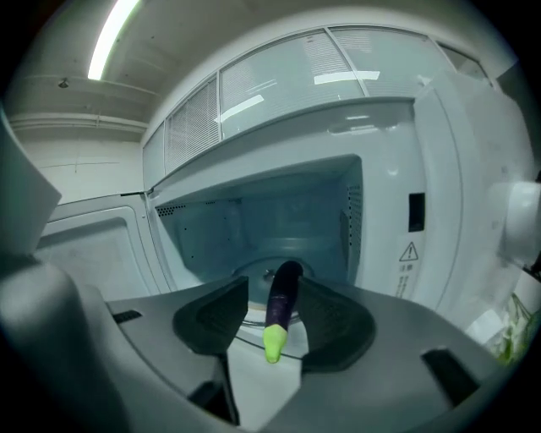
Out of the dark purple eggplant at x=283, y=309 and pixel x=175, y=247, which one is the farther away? Pixel x=175, y=247 is further.
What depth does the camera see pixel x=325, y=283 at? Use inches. Roughly 2.9 inches from the viewpoint.
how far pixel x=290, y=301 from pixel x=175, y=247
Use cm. approx 21.9 centimeters
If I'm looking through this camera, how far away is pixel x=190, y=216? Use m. I'd say 0.245 meters.
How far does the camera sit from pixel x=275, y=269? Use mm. Looks like 266 millimeters.
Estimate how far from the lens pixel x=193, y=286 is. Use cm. Close to 22.6 centimeters.
